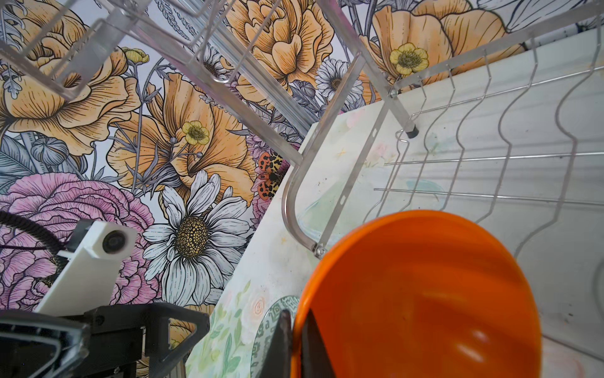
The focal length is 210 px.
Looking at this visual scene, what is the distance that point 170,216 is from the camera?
53.6 centimetres

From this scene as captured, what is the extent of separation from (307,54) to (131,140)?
43.9 centimetres

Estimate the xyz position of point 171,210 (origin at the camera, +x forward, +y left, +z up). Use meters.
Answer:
(0.536, 0.316, -0.023)

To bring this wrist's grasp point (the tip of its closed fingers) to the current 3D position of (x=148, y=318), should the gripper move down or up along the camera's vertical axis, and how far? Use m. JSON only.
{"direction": "down", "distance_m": 0.065}

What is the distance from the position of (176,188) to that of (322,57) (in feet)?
1.492

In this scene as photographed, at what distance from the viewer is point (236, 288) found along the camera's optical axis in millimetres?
522

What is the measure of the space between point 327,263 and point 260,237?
48.8cm

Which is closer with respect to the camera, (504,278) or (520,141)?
(504,278)

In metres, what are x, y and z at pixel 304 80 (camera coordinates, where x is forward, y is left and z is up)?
(0.559, -0.021, 0.297)

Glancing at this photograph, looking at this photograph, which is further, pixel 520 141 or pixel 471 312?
pixel 520 141

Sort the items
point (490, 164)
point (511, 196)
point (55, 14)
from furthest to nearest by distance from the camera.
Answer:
point (55, 14) > point (490, 164) > point (511, 196)

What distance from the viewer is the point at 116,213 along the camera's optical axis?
48.0cm

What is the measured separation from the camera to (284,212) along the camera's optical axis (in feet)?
0.765

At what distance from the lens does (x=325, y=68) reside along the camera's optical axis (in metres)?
0.489

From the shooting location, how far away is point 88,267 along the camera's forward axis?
7.44 inches

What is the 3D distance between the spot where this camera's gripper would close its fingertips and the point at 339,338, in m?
0.033

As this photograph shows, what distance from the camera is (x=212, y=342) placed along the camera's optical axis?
48.2cm

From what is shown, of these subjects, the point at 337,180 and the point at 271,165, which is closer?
the point at 337,180

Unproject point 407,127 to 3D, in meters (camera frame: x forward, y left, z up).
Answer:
(0.327, -0.173, 0.106)

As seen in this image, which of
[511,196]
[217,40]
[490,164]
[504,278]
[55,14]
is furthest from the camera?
[217,40]

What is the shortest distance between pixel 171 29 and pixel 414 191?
62.2 cm

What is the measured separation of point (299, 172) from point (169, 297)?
53.4cm

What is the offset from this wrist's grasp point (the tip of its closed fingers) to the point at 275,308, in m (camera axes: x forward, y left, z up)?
(0.208, 0.029, -0.094)

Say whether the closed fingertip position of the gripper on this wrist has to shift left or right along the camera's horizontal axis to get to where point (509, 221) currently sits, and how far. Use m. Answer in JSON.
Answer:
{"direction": "right", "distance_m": 0.203}

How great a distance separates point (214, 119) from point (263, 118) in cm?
14.3

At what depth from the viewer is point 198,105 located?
54.4cm

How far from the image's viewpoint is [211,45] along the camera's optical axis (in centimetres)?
54.5
